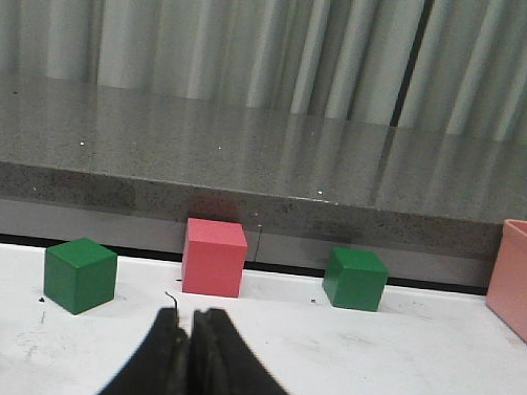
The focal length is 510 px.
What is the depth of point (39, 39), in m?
1.11
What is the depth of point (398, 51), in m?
1.12
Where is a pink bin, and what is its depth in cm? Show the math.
Location: (509, 290)
Edges: (509, 219), (509, 326)
Size in the image = 326 - 219 = 107 px
Real size ≈ 11.5 cm
Distance from the camera = focal length · real size / size in the image = 510 · 11.5 / 107 = 54.8 cm
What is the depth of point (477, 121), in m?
1.21
